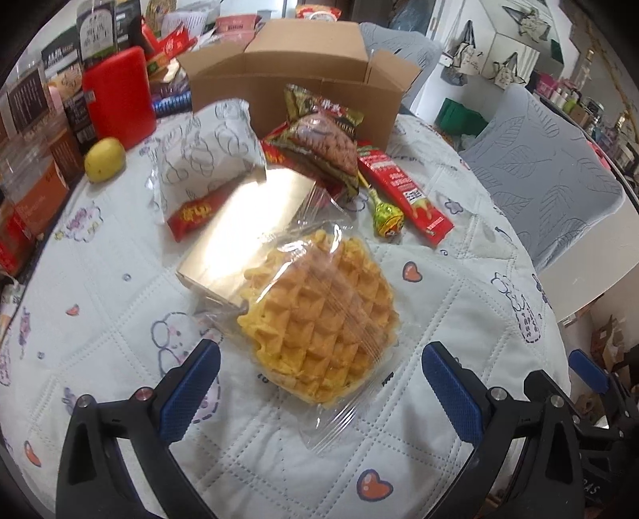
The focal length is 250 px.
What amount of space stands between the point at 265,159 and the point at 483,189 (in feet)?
0.972

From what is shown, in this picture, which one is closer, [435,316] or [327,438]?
[327,438]

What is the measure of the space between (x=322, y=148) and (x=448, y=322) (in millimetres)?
157

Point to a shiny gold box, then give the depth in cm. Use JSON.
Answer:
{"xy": [248, 228], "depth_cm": 13.6}

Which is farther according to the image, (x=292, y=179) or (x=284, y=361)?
(x=292, y=179)

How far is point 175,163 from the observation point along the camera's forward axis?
0.433 ft

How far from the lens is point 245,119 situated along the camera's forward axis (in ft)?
0.475

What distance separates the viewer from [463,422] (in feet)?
0.204

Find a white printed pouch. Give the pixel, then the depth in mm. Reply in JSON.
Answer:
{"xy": [208, 156], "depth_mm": 136}

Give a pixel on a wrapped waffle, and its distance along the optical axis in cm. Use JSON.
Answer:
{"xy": [320, 315], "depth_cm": 11.0}

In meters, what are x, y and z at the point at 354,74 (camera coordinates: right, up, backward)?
(0.066, 0.363, -0.344)

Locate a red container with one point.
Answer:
(118, 96)

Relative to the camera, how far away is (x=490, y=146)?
1.587 feet

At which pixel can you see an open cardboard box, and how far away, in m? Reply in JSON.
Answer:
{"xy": [296, 76], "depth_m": 0.181}

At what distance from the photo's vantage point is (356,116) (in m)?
0.208

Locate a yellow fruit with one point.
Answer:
[105, 160]

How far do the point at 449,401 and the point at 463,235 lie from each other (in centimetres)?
19.0

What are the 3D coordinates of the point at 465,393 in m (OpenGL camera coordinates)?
(0.051, -0.043, -0.066)

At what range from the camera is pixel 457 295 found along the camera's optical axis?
0.161m

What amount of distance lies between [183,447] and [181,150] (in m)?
0.187

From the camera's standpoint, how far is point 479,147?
0.515 meters

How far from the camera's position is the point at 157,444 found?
42mm

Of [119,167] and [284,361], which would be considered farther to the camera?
[119,167]
